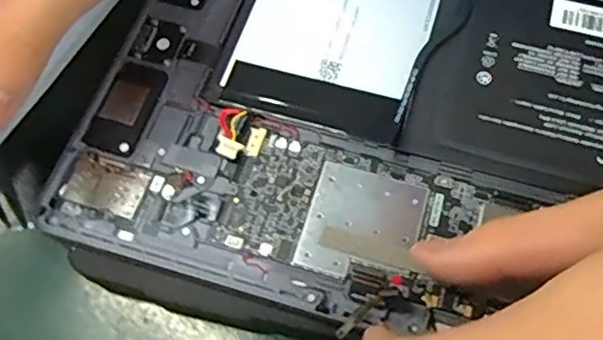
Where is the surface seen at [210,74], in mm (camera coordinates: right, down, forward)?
(-35, -38, 234)

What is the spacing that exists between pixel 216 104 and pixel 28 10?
0.244ft

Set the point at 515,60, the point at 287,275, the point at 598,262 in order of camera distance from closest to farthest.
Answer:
1. the point at 598,262
2. the point at 287,275
3. the point at 515,60

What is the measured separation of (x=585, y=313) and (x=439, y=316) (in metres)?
0.075

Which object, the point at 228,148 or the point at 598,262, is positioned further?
the point at 228,148

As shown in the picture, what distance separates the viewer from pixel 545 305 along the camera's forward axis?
0.130 metres

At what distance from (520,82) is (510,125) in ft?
0.063

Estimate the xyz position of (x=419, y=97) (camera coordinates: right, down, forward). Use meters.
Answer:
(0.044, -0.027, 0.221)

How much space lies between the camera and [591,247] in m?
0.155

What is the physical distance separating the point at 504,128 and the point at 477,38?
0.040m

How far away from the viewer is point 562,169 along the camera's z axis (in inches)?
8.17

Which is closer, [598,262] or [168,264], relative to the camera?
[598,262]

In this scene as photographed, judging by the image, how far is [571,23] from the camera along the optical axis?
23.1 cm

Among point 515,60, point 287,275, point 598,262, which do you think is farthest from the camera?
point 515,60

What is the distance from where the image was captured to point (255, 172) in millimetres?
216

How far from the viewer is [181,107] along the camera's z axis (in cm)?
22.8

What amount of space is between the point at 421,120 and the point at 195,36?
0.097 m

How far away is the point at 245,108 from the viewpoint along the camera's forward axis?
225mm

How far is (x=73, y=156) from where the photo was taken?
219mm

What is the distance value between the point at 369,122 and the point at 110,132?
95 millimetres

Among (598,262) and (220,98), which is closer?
(598,262)

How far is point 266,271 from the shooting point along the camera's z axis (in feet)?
0.663

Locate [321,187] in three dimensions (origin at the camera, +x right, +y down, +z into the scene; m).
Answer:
(0.007, 0.006, 0.211)
